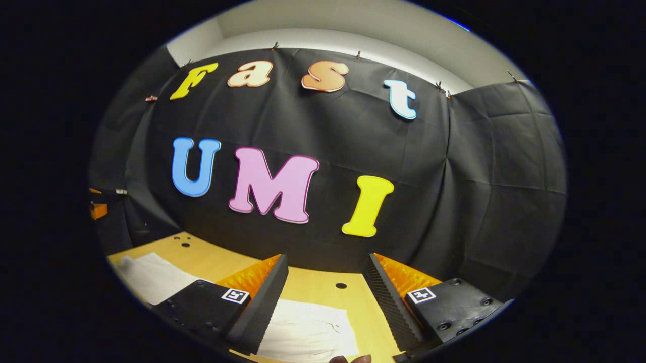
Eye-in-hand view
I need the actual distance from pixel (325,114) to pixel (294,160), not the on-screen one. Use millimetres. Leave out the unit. 290
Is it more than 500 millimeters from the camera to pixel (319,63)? yes
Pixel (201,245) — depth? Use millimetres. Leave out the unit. 718
